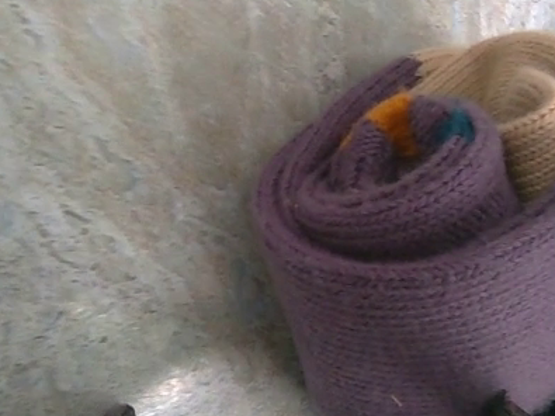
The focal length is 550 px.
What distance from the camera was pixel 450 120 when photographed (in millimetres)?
91

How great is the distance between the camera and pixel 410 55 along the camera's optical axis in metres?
0.122

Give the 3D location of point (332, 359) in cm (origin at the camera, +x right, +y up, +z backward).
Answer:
(0.9, -2.5, -9.1)

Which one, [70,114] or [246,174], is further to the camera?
[246,174]

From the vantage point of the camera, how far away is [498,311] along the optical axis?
82 mm

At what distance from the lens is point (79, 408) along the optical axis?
0.091 m

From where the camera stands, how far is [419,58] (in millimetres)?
121

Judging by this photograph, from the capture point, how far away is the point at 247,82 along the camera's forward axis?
105 millimetres

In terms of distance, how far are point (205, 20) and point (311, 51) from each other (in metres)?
0.024

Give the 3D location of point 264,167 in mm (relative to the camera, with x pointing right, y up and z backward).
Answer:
(-2, 7, -106)

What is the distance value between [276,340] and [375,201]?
1.80 inches

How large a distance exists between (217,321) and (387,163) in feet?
0.144

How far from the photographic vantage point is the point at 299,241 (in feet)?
0.288

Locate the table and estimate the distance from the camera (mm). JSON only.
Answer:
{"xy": [69, 117], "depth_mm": 86}

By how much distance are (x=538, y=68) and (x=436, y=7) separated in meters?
0.041

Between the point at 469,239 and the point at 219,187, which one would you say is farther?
the point at 219,187

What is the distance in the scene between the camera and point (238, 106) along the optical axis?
0.342 ft

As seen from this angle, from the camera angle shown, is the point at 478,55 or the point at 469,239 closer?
the point at 469,239
